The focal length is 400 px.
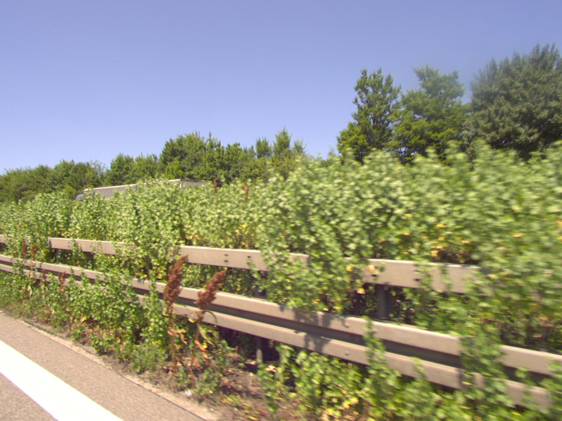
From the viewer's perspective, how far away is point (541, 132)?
22.0m

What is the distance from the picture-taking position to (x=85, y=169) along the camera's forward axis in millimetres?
69216

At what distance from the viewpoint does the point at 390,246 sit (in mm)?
2932

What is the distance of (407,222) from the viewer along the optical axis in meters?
2.94

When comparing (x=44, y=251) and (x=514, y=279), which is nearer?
(x=514, y=279)

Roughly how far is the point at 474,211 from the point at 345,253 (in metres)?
0.88

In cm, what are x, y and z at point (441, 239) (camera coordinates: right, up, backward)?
(109, -19, -271)

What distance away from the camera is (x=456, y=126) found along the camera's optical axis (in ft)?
84.4

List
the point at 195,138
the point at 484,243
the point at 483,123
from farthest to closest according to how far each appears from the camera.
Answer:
1. the point at 195,138
2. the point at 483,123
3. the point at 484,243

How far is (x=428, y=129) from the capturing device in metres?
26.4

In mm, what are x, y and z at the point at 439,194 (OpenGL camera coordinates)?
(1093, 106, -2747)

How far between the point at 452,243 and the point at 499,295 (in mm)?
580

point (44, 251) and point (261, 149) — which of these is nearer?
point (44, 251)

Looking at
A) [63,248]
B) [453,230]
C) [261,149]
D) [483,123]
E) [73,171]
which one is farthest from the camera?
[73,171]

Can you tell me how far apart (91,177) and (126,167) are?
1097cm

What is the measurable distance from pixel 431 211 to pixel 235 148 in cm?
4064

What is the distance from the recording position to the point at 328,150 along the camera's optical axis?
3373mm

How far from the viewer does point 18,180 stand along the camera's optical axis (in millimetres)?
79028

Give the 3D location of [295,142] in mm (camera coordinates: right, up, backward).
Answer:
(1325, 6391, -38226)

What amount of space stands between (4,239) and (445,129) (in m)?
25.1

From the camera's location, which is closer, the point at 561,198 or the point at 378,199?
the point at 561,198

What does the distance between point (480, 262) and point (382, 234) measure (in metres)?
0.69

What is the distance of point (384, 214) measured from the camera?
293 centimetres
